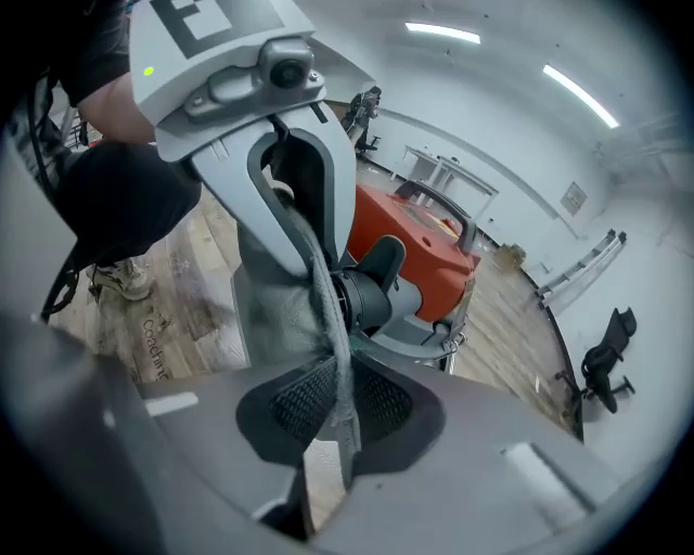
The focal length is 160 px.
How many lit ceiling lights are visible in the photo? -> Two lit ceiling lights are visible.
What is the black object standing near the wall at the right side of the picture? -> It is a black office chair.
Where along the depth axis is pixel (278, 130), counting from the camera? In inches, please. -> 3.1 inches
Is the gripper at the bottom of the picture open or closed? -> Closed on a grey strip
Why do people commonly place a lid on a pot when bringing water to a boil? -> A lid traps heat and steam, so the water boils sooner.
